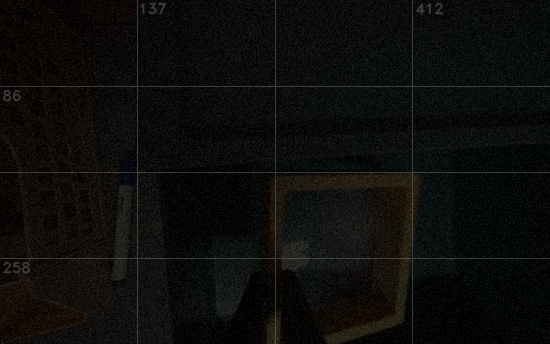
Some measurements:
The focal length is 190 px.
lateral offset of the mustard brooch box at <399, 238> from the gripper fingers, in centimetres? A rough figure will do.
7 to the right

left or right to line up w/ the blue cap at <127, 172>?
left

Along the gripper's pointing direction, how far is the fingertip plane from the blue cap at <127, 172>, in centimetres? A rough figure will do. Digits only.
15

